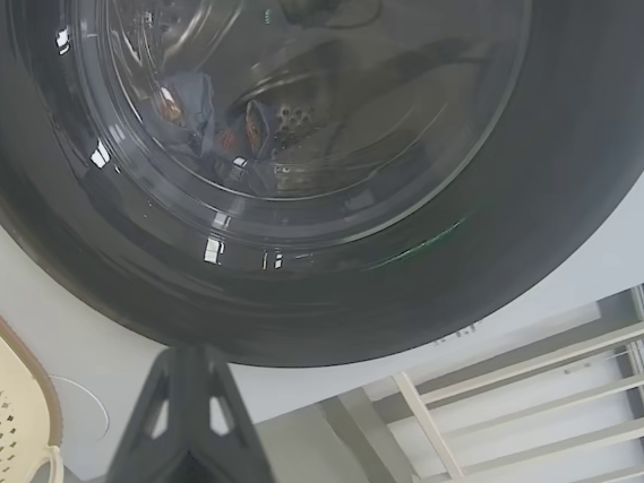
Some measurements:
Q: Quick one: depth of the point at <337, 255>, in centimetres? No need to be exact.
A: Estimated at 46 centimetres.
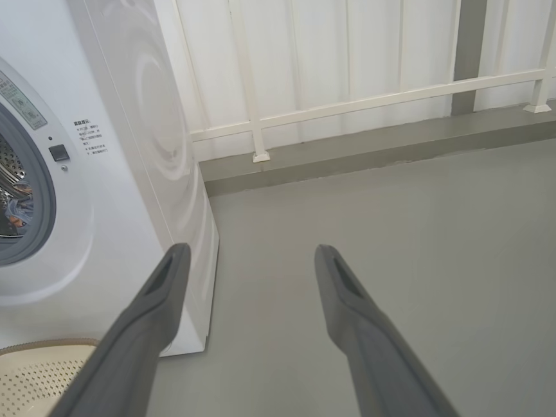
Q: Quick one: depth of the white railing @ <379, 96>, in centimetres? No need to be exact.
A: Estimated at 140 centimetres.
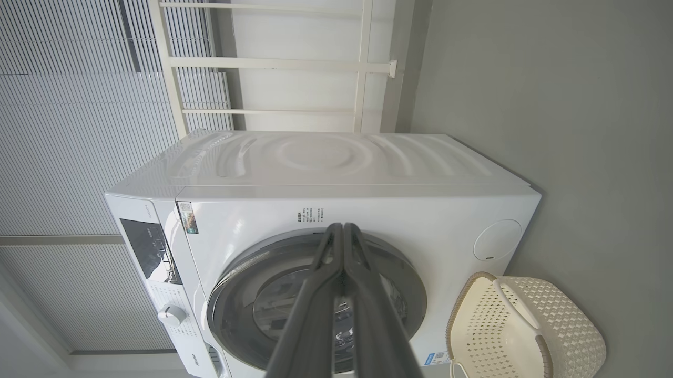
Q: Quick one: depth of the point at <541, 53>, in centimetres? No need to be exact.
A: Estimated at 52 centimetres.
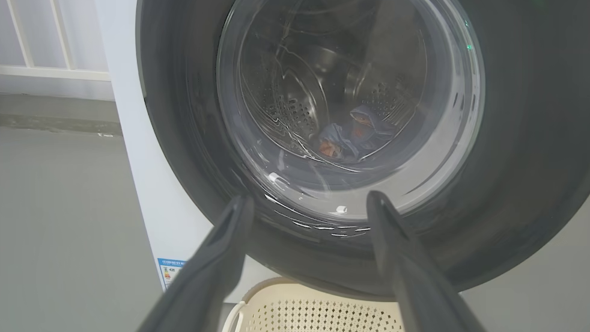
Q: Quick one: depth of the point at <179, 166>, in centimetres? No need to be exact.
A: Estimated at 43 centimetres.
